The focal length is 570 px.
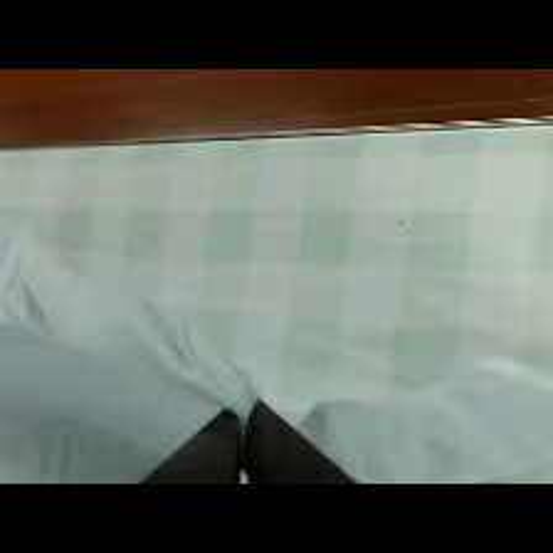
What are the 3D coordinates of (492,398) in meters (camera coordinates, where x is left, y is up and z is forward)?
(-0.155, -0.056, 0.349)

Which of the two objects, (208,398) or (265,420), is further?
(208,398)

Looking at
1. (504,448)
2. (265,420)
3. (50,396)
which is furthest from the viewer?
(50,396)

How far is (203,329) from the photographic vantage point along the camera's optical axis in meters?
0.43

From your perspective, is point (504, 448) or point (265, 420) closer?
point (265, 420)

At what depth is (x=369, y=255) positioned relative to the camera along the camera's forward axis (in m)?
0.39

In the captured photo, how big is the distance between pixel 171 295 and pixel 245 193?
9.8 centimetres

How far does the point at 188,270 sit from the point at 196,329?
0.157ft

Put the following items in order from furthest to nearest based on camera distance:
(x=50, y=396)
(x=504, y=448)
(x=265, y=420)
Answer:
(x=50, y=396), (x=504, y=448), (x=265, y=420)

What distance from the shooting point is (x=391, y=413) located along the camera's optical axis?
1.219ft

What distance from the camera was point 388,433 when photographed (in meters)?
0.37

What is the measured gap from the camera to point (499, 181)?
1.190ft

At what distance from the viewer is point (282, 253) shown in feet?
1.37

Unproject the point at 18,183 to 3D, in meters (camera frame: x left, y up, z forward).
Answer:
(0.208, 0.116, 0.531)

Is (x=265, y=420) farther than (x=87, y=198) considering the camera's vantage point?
No

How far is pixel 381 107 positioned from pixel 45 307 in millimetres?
316

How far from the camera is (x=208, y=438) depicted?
0.518ft

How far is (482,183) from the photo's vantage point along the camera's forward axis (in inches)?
14.43

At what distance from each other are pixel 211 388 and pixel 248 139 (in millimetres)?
195

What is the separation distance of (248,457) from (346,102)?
29.3cm

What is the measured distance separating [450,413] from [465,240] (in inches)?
4.38

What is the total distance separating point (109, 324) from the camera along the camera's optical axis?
0.47m

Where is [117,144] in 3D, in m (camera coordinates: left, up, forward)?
(0.106, 0.141, 0.489)
